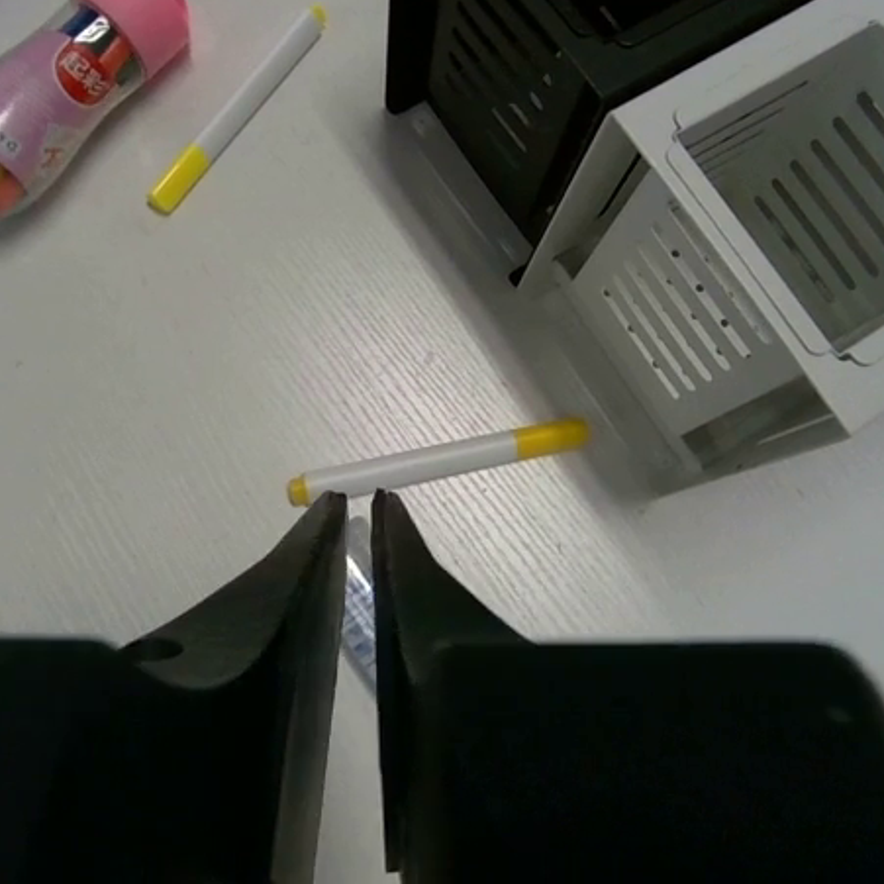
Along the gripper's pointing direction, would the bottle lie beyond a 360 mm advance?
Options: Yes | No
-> No
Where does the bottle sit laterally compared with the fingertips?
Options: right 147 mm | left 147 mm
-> left 147 mm
